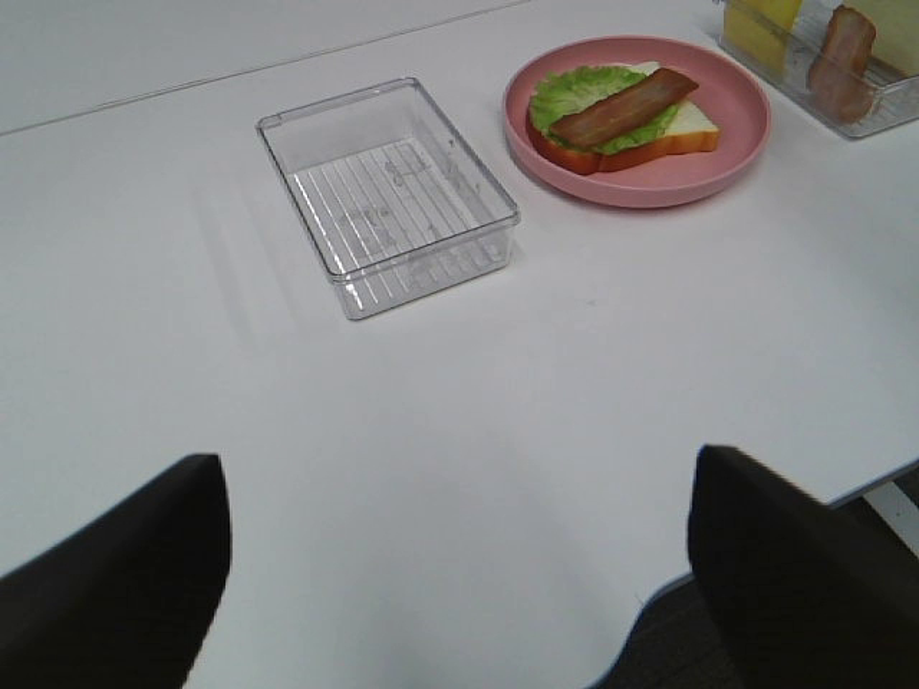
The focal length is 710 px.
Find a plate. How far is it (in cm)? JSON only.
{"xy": [728, 94], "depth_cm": 59.4}
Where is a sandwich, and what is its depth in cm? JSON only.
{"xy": [608, 118], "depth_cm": 55.6}
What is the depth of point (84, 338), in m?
0.470
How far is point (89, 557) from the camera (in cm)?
8.4
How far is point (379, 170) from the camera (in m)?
0.575
